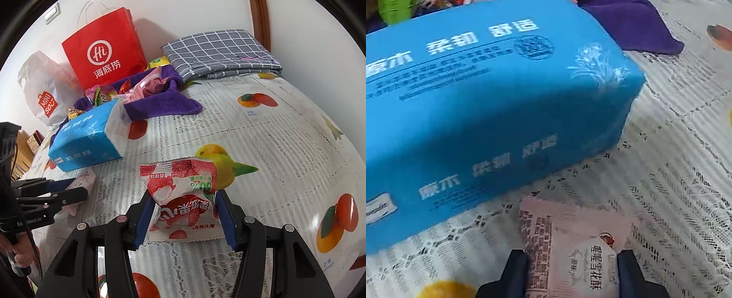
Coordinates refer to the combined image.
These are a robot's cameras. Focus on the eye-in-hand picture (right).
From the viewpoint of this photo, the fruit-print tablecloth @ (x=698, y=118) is twenty centimetres away.
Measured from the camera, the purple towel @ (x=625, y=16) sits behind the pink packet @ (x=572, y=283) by ten centimetres.
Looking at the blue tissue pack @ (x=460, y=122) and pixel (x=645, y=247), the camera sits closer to the blue tissue pack @ (x=460, y=122).
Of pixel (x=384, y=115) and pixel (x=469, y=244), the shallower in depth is pixel (x=384, y=115).
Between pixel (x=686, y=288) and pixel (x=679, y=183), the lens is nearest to pixel (x=686, y=288).
